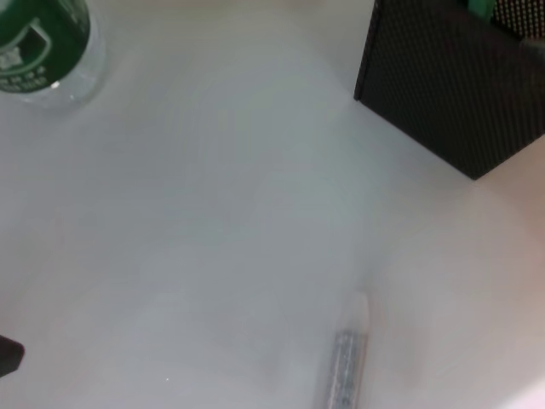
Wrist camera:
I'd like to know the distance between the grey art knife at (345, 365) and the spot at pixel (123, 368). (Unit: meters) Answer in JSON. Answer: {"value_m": 0.099}
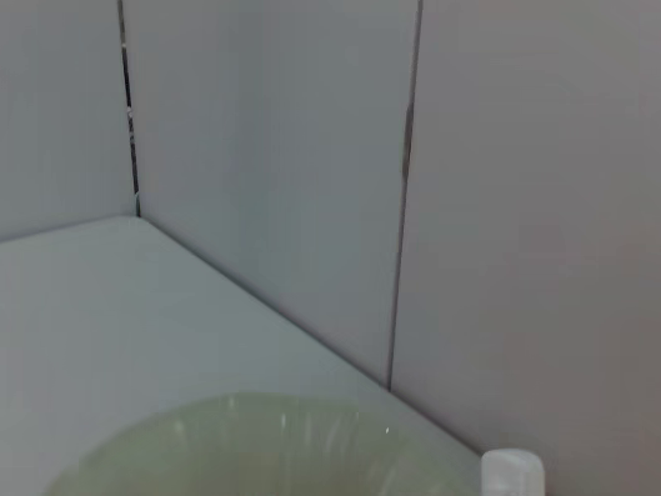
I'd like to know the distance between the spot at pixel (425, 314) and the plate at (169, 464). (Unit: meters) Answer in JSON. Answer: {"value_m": 0.191}
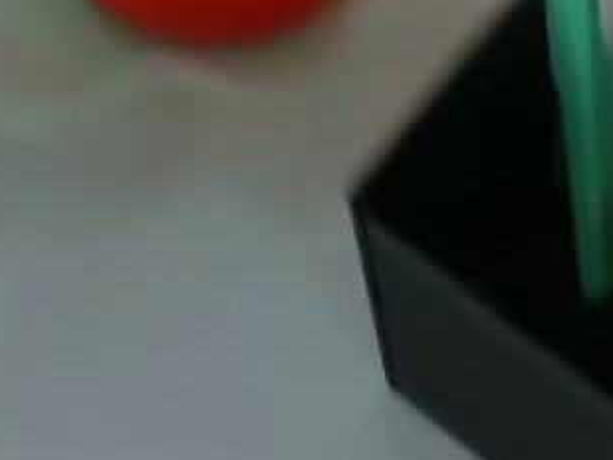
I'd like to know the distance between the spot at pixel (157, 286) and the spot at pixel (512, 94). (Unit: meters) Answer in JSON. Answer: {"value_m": 0.128}
